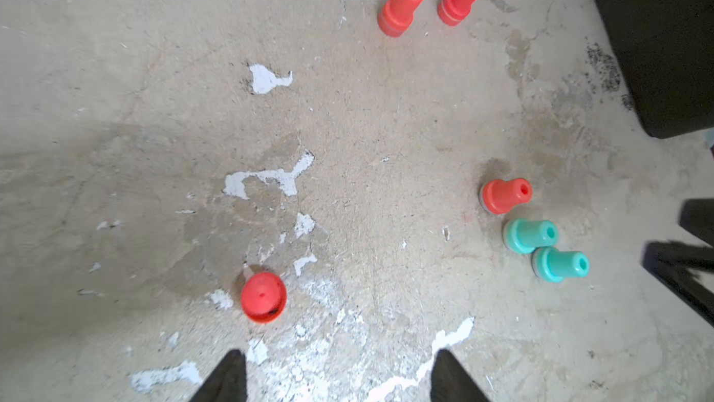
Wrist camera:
Q1. I'd like to know the width of the loose red cap @ (262,297). No need to be exact.
A1. 3cm.

Q2. Between the short red stamp @ (505,194) and the loose red cap @ (262,297), how far is it? No need to be exact.
A2. 19cm.

